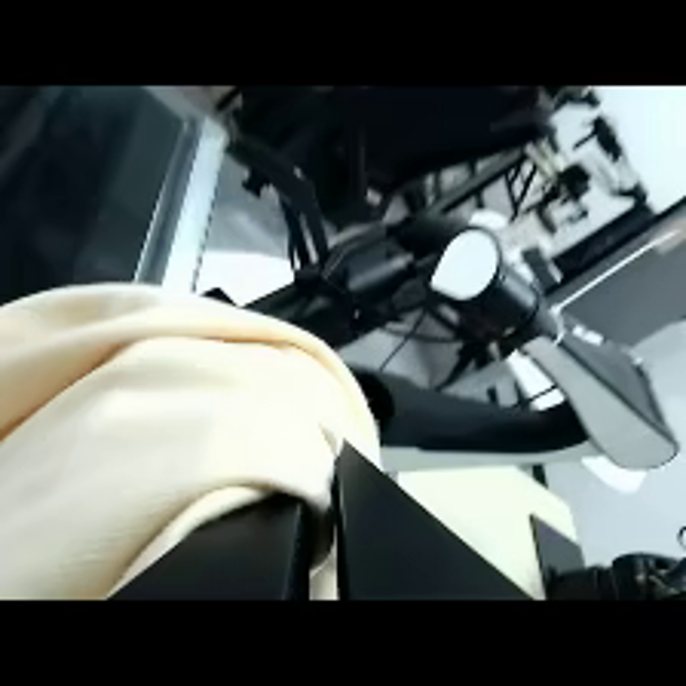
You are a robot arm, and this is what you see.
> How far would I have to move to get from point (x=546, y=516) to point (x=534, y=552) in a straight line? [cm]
11.0 cm
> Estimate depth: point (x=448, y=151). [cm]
179.7 cm
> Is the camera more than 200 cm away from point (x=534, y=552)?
No
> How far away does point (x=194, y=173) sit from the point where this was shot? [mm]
942 mm
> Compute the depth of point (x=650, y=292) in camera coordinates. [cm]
155.6 cm
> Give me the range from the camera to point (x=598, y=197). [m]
2.820 m
